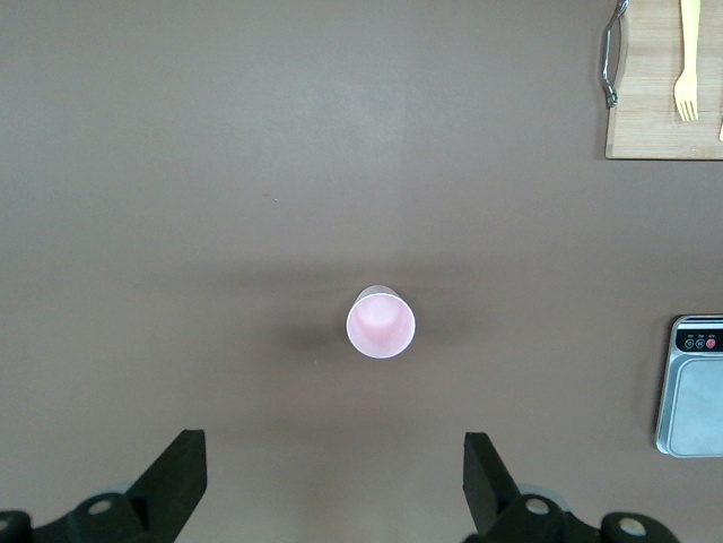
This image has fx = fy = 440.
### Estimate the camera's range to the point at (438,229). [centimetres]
Around 55.2 centimetres

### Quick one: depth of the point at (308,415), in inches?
Around 23.6 inches

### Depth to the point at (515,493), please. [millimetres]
Around 113 millimetres

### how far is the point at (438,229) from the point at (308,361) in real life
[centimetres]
Around 24.2 centimetres

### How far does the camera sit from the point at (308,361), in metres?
Around 0.582 metres

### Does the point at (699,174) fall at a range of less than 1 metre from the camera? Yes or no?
Yes

